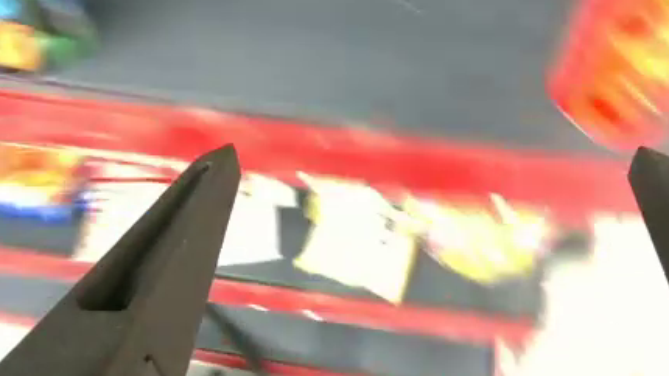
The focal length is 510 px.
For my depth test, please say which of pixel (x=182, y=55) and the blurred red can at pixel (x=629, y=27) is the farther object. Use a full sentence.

Of pixel (x=182, y=55) and the blurred red can at pixel (x=629, y=27), the camera is farther from pixel (x=182, y=55).

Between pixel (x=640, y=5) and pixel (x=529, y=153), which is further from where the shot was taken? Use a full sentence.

Between pixel (x=529, y=153) and pixel (x=640, y=5), the greater distance from the camera belongs to pixel (x=529, y=153).

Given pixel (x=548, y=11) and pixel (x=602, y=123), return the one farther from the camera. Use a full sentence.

Of pixel (x=548, y=11) and pixel (x=602, y=123), the one sitting further away is pixel (x=548, y=11).

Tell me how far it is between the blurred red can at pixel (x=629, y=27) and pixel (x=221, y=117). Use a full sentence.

The real-world distance between the blurred red can at pixel (x=629, y=27) and pixel (x=221, y=117) is approximately 23.2 cm.

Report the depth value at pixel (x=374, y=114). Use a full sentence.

Seen from the camera, pixel (x=374, y=114) lies at a depth of 30.9 cm.

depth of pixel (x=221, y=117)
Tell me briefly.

Pixel (x=221, y=117) is at a depth of 32.3 cm.

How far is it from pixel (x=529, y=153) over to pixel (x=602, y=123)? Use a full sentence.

Measured point to point, pixel (x=529, y=153) and pixel (x=602, y=123) are 4.6 cm apart.

